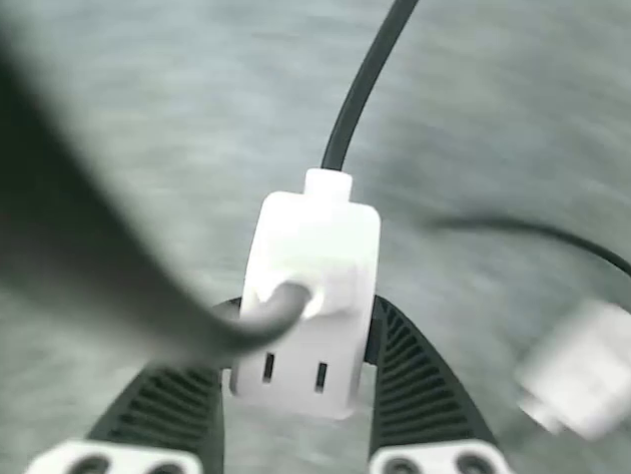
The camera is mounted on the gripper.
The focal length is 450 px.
Which object, the point at (360, 465) or the white two-slot outlet socket located at (317, 250), has more distance to the camera? the point at (360, 465)
